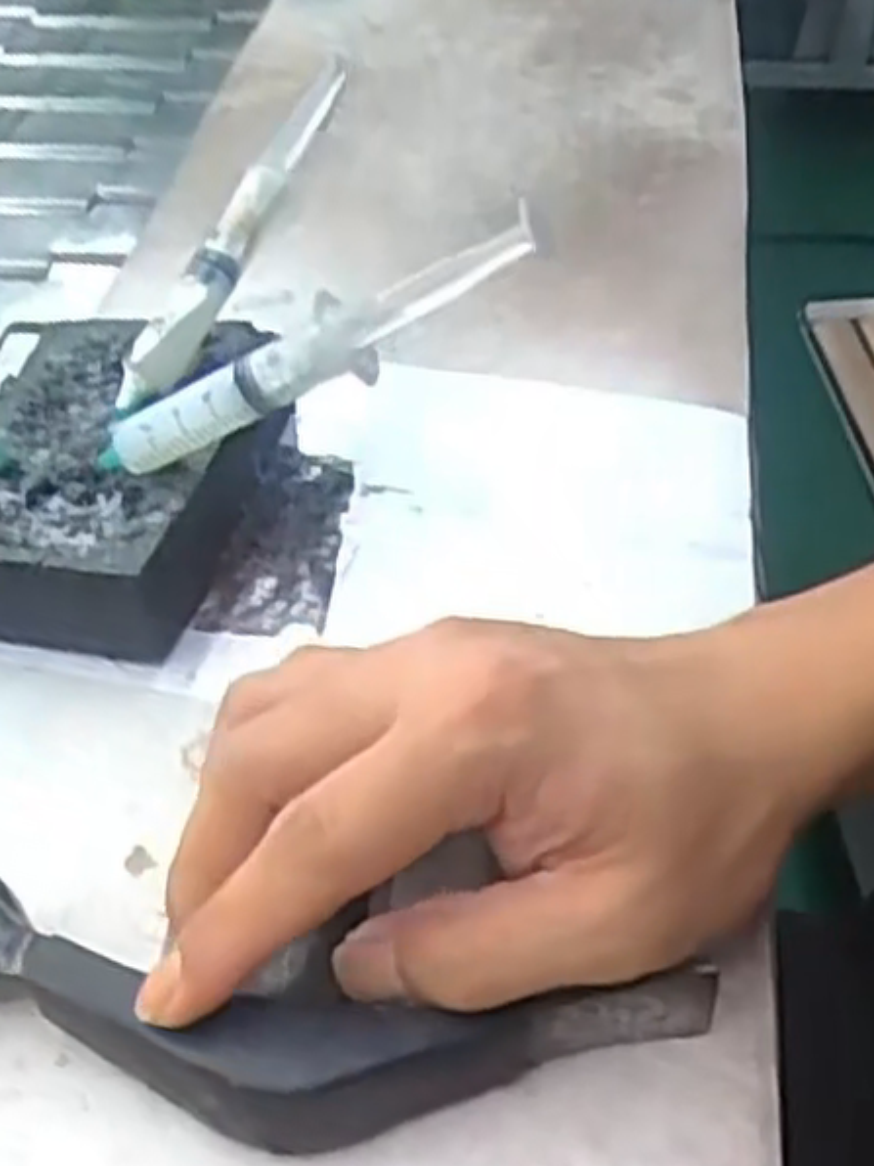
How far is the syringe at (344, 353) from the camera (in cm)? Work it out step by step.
Edges: (104, 469), (534, 234)
Real span ≈ 13.0 cm
Span in pixels = sqrt((534 - 104)^2 + (469 - 234)^2) = 490 px
Focal length ≈ 1350 px
Depth = focal length * real span / span in pixels = 1350 * 13.0 / 490 = 35.8 cm
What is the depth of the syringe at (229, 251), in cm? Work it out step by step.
Edges: (347, 69), (122, 412)
Real span ≈ 13.0 cm
Span in pixels = sqrt((347 - 122)^2 + (412 - 69)^2) = 410 px
Depth = focal length * real span / span in pixels = 1350 * 13.0 / 410 = 42.8 cm
